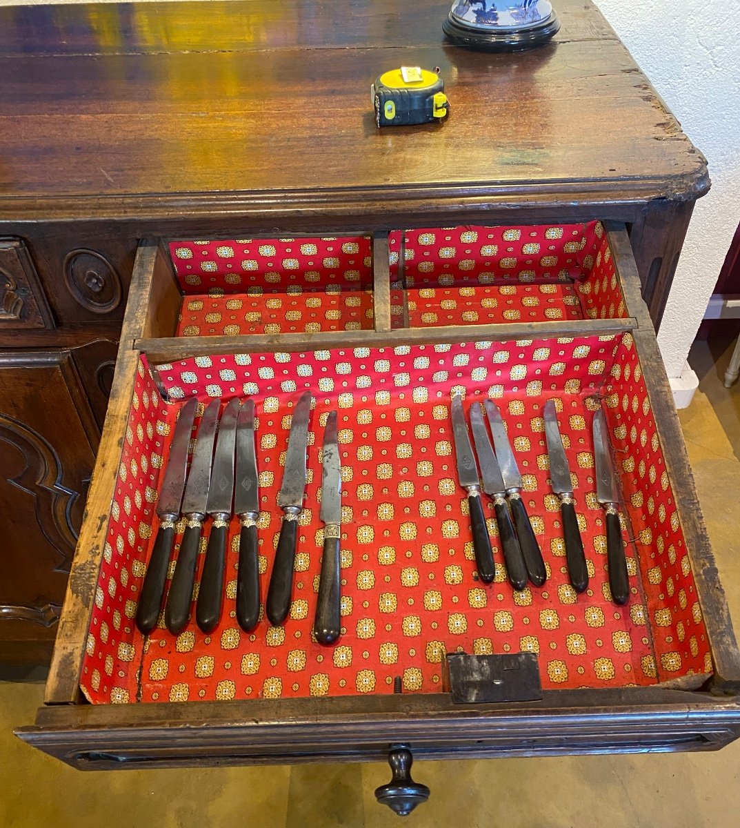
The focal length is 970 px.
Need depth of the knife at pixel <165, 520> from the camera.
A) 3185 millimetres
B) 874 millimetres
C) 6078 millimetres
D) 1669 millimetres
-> B
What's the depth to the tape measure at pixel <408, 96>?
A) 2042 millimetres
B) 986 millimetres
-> B
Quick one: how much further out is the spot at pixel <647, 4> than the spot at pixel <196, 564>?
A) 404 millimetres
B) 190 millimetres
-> A
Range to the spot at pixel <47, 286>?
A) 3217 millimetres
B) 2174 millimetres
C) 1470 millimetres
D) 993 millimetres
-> D
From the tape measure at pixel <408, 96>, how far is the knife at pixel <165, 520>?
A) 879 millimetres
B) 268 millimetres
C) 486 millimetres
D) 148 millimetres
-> C
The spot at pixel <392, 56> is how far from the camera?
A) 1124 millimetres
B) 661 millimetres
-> A
